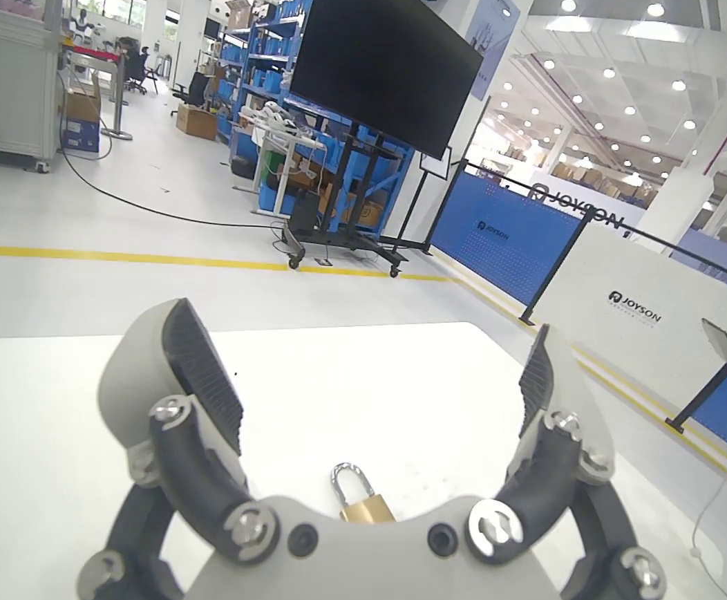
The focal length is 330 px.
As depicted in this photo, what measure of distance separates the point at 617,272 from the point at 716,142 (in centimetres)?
377.5

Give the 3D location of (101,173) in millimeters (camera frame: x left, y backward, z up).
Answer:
(2141, -2721, 1037)

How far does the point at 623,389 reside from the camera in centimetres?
259.7

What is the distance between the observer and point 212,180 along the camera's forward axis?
3.687 metres

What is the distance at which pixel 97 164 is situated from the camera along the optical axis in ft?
9.372

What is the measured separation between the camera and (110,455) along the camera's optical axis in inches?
10.25

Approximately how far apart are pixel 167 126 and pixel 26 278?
16.118 feet

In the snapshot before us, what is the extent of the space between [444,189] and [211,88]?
5359mm

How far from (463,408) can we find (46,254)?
206.7cm

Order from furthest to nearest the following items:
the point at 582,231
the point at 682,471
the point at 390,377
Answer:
the point at 582,231
the point at 682,471
the point at 390,377

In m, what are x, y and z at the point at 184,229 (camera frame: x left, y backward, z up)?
(1.246, -2.351, 0.494)

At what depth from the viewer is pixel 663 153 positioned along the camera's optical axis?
17.897 feet

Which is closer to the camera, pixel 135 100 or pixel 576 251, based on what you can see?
pixel 576 251

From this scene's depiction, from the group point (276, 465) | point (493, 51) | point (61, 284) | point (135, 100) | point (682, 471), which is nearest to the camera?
point (276, 465)

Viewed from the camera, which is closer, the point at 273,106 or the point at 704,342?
the point at 704,342

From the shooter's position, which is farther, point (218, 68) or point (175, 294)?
point (218, 68)

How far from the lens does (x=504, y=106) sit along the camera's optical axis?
6.436m

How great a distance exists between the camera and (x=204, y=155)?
4.540 metres

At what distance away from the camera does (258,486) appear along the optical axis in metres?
0.284

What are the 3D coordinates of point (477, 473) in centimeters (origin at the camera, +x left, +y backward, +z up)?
(-14.0, -38.5, -21.3)

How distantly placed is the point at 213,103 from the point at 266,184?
14.424 feet

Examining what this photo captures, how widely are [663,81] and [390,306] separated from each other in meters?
6.455

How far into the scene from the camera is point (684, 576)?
35.4cm
